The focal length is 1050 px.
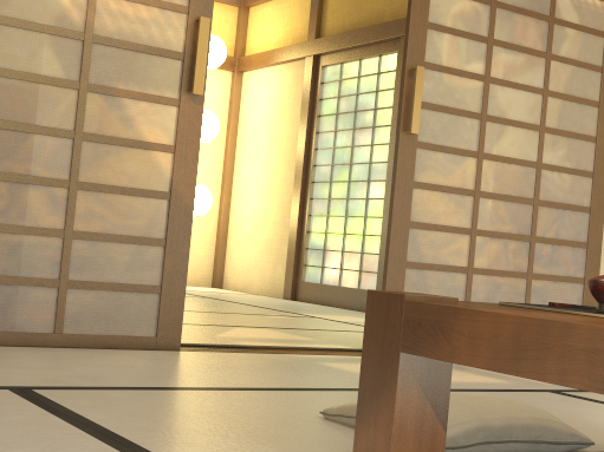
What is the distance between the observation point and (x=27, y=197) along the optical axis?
3822mm

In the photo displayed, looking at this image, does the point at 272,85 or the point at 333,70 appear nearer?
the point at 333,70

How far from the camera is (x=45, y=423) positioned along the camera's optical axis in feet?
7.52

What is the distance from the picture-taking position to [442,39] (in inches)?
186

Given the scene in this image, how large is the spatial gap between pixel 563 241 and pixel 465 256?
62 cm

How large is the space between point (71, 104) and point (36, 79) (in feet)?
0.49

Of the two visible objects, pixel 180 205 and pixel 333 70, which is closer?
pixel 180 205

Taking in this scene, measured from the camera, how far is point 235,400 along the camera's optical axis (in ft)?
9.34

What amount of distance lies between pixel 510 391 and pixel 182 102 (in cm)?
166

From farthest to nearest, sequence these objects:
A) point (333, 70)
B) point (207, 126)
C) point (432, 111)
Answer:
point (207, 126) → point (333, 70) → point (432, 111)

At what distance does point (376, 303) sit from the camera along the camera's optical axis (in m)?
2.05

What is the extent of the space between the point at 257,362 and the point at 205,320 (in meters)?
2.04

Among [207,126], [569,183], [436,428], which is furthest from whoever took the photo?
[207,126]

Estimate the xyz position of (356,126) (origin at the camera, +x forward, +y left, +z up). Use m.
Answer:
(8.91, -0.46, 0.84)

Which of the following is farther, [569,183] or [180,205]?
[569,183]

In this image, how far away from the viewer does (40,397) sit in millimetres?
2648

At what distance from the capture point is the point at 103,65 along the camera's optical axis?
3949 mm

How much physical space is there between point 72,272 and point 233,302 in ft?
13.7

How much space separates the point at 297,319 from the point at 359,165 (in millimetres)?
2449

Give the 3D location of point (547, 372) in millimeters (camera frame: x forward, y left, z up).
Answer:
(1619, -386, -230)

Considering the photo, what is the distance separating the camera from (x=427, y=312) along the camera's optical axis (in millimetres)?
1904

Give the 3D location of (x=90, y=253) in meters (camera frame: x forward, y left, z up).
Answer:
(3.94, 0.77, -0.10)

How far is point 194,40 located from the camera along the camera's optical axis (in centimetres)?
411
